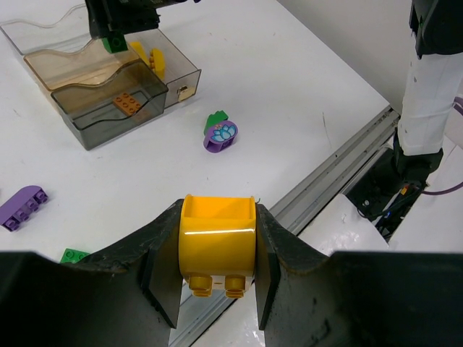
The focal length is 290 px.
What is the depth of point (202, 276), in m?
0.123
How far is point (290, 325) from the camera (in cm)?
6.5
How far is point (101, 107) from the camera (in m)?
0.497
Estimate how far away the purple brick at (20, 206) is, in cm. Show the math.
Physical span ≈ 3.3 cm
Edge pixels: (12, 197), (29, 215)
Span in the image = √((29 - 12)² + (215 - 197)²) = 25 px
Distance = focal length × physical span / span in the image = 290 × 3.3 / 25 = 38.3 cm
